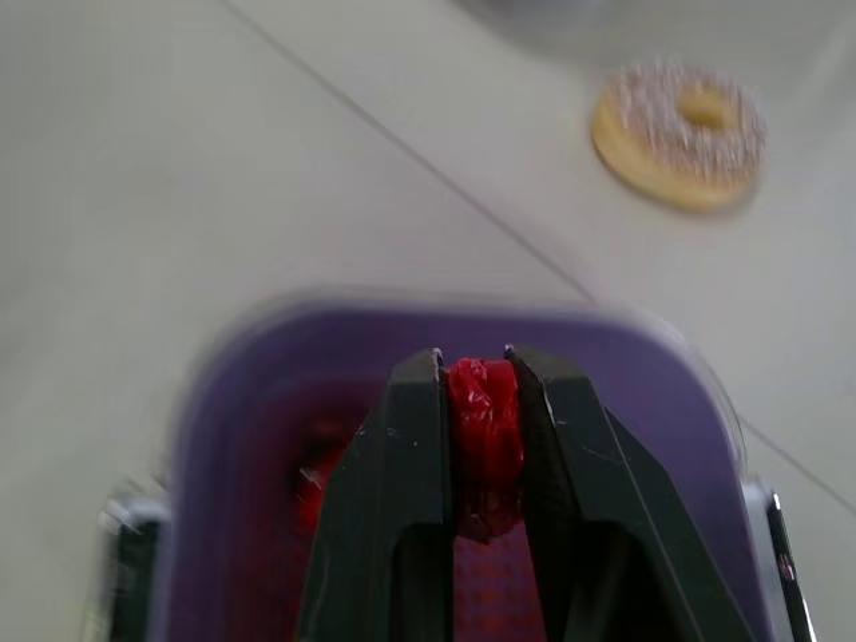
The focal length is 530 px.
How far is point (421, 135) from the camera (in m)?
0.249
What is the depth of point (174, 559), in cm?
10.4
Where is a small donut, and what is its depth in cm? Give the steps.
Pixel: (676, 127)
Edge pixels: (654, 197), (705, 70)
Size in the image = √((705 − 654)² + (197 − 70)²) = 137 px
True size ≈ 6.8 cm
Distance from the camera = focal length × true size / size in the image = 530 × 6.8 / 137 = 26.3 cm
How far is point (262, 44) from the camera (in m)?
0.248
